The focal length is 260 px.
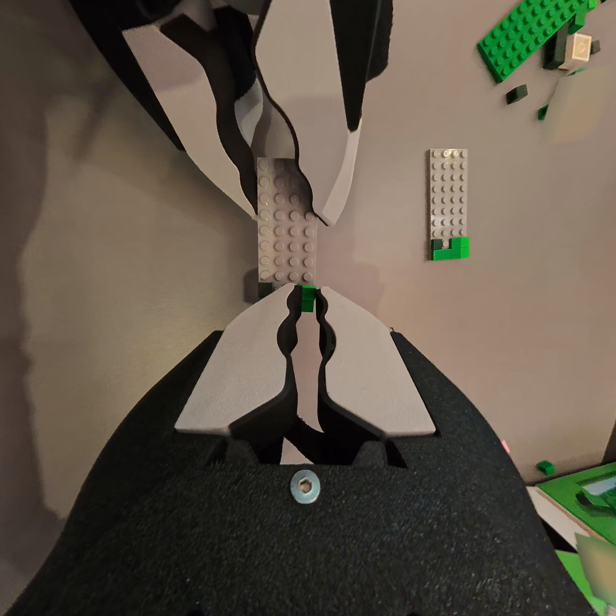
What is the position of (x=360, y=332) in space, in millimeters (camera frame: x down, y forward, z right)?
(9, 95, 19)

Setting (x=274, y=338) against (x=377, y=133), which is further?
(x=377, y=133)

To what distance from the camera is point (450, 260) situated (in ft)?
0.680

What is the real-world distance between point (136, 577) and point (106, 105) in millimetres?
207

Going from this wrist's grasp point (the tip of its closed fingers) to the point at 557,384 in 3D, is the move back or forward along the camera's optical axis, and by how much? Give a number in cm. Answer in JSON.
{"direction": "forward", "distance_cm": 10.8}

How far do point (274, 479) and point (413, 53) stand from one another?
257 mm

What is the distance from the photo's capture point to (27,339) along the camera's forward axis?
153 millimetres

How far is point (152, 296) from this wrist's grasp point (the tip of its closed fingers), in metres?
0.101

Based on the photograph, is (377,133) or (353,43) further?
(377,133)

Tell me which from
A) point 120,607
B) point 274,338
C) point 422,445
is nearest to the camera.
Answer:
point 120,607

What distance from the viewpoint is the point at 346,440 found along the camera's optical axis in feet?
0.233

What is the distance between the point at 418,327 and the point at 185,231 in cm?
18.5

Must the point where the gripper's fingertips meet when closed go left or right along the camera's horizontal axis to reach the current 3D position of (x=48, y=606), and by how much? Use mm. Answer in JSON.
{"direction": "left", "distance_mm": 39}

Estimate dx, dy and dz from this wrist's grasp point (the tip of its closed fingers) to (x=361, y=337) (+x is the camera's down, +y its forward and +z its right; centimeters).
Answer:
(2.0, -5.1, 1.9)

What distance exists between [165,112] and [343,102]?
74 mm

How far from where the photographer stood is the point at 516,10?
183mm

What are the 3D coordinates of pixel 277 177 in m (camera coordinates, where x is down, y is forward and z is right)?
(-0.067, 0.133, -0.016)

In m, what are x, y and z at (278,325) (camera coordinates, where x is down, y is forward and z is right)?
(0.007, 0.097, -0.011)

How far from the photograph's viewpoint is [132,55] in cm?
9.2

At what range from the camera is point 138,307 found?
16.3cm

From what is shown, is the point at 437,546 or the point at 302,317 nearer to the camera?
the point at 437,546

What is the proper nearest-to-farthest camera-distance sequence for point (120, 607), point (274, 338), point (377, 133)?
point (120, 607) < point (274, 338) < point (377, 133)

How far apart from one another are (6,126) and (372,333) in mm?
216

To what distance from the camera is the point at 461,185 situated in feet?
0.648

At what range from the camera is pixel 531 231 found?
0.722 ft

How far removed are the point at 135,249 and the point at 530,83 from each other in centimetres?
31.3

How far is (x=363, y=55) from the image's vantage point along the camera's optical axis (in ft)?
0.252
